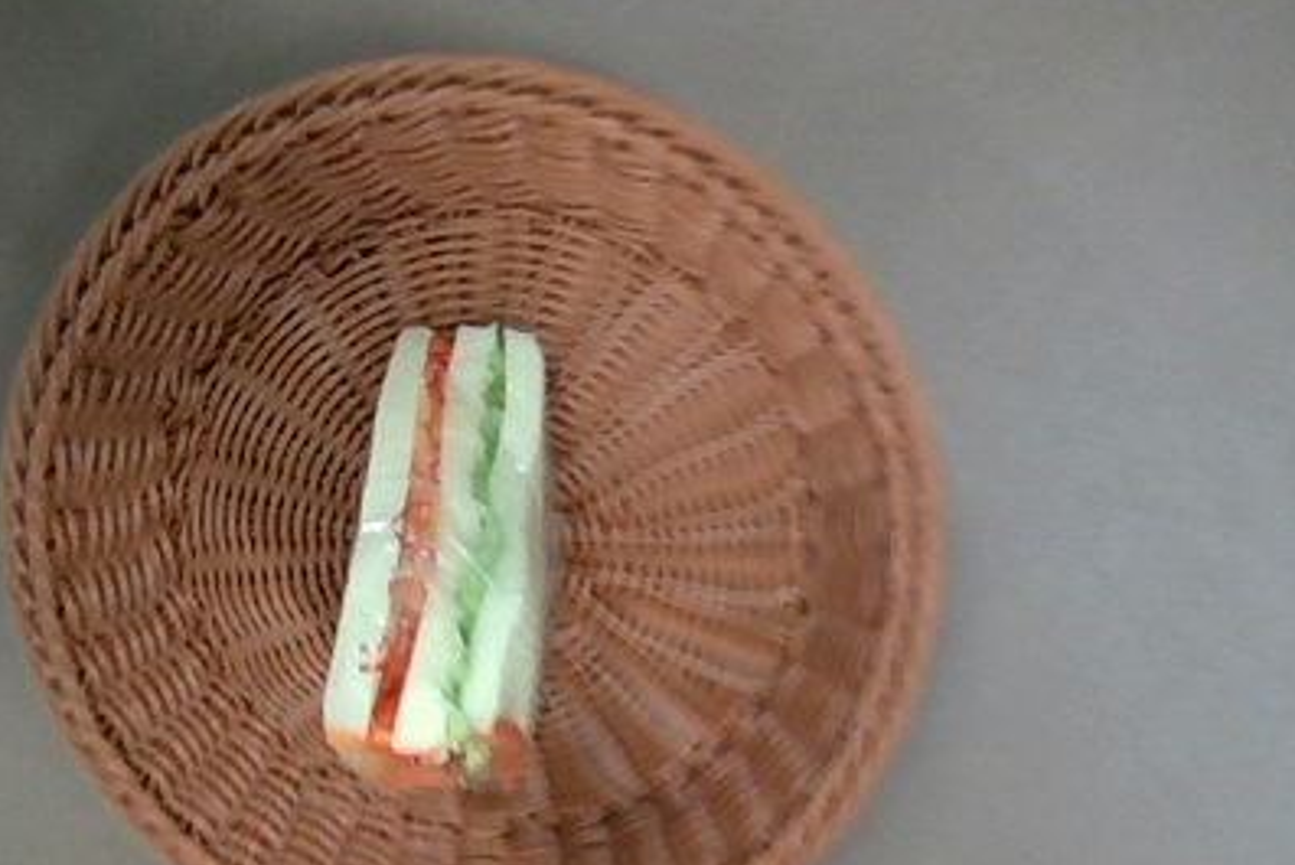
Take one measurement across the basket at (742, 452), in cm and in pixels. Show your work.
Physical span ≈ 29.0 cm
Edge pixels: (47, 311), (899, 737)
Apparent span = √((899 - 47)² + (737 - 311)²) = 953 px
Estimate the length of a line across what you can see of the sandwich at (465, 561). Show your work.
Physical span ≈ 5.2 cm
Edge pixels: (355, 548), (543, 571)
Apparent span = √((543 - 355)² + (571 - 548)²) = 189 px
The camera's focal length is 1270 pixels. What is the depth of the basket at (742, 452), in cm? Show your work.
Distance from the camera = focal length · physical span / apparent span = 1270 · 29.0 / 953 = 38.6 cm
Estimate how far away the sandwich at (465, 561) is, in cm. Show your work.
Distance from the camera = focal length · physical span / apparent span = 1270 · 5.2 / 189 = 34.9 cm
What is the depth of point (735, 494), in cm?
42.3
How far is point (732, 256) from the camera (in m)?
0.39
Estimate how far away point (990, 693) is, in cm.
44.7
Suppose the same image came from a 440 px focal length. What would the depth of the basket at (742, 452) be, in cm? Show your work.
Distance from the camera = focal length · physical span / apparent span = 440 · 29.0 / 953 = 13.4 cm
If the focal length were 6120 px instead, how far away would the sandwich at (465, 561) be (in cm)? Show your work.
Distance from the camera = focal length · physical span / apparent span = 6120 · 5.2 / 189 = 168.4 cm
